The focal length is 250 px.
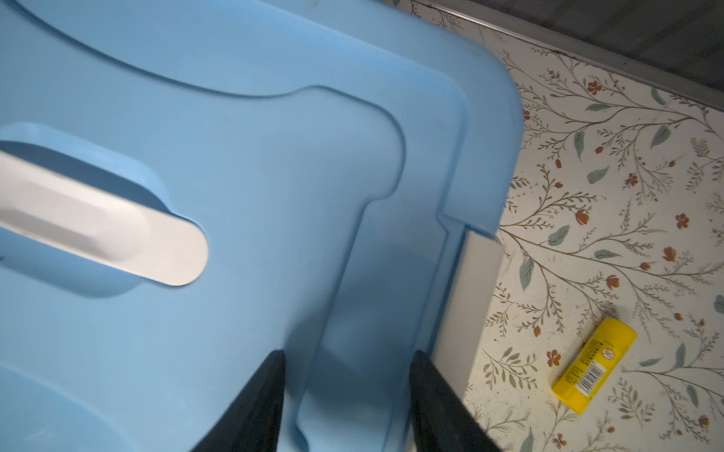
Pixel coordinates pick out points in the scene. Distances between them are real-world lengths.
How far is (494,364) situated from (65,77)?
37.7 centimetres

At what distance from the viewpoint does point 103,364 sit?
9.7cm

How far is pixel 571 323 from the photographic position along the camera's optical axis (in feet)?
0.91

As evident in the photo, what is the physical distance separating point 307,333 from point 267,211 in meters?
0.05

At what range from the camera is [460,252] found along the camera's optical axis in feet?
0.32

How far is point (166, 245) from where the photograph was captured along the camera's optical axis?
0.10 metres

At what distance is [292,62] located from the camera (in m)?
0.10

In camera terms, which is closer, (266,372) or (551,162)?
(266,372)

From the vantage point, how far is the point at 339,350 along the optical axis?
3.72 inches

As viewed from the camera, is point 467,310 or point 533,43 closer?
point 467,310

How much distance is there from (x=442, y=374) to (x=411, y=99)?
0.327 ft

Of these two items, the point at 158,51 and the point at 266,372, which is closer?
the point at 266,372

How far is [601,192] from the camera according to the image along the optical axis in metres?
0.29

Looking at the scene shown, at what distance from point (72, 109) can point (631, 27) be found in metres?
0.51

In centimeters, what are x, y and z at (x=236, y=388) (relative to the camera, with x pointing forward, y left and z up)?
(9.5, 4.2, -5.9)

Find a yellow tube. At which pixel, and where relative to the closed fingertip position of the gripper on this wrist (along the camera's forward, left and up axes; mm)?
(595, 364), offset (159, -248, -84)

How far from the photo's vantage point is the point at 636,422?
0.27 m

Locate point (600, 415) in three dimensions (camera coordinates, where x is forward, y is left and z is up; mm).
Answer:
(271, -269, -195)
